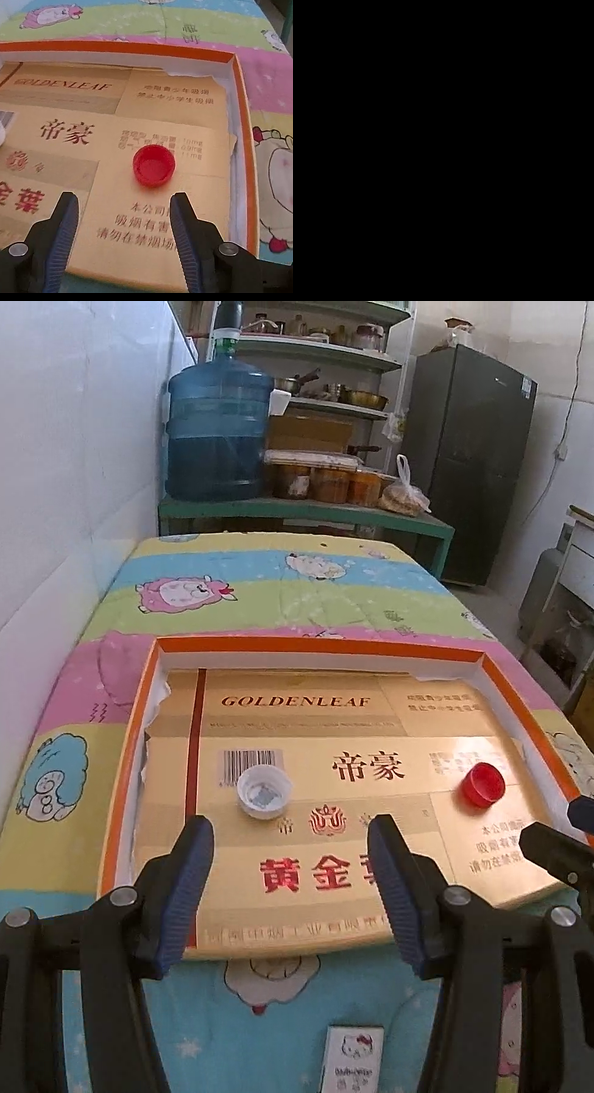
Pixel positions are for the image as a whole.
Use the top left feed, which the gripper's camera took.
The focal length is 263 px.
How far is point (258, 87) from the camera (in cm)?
26.5
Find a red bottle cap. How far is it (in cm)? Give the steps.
Pixel: (154, 166)
Opposite edges: (132, 169), (175, 162)
Size in the image = sqrt((175 - 132)^2 + (169 - 162)^2) = 44 px
Real size: about 3.1 cm
Distance = focal length * real size / size in the image = 263 * 3.1 / 44 = 18.5 cm
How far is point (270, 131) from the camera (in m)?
0.221
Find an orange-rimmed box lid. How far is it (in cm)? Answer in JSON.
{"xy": [240, 112], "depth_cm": 21.0}
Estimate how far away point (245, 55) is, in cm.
30.9
